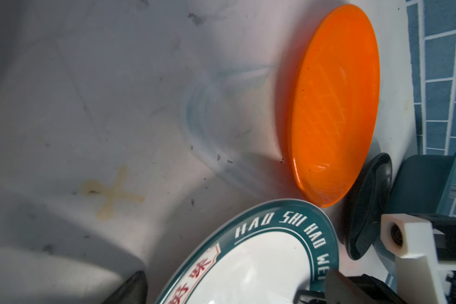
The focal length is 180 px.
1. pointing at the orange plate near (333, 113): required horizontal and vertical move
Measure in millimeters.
93 millimetres to the right and 55 millimetres up.
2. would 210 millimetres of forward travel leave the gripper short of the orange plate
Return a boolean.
False
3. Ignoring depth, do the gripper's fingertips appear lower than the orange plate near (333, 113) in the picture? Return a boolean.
True.
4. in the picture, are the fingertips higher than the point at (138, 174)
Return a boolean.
False.
